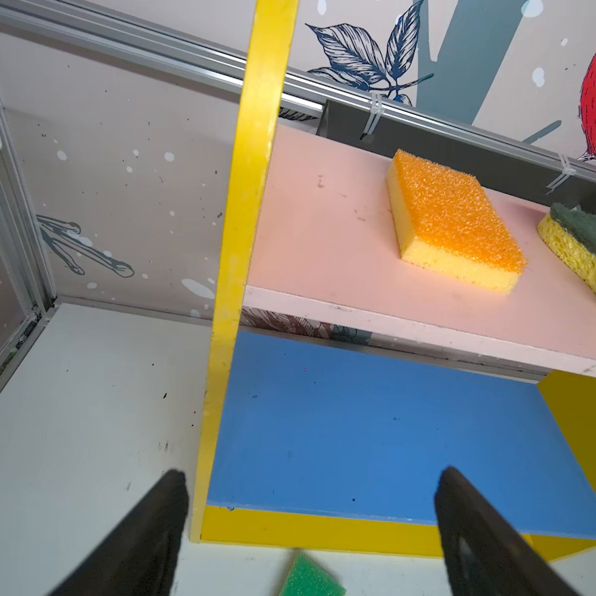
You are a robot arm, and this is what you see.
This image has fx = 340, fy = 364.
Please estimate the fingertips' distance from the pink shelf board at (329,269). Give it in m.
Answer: About 0.097 meters.
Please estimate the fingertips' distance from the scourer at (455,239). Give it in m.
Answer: About 0.145 meters.
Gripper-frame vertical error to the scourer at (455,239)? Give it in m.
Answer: Up 0.028 meters.
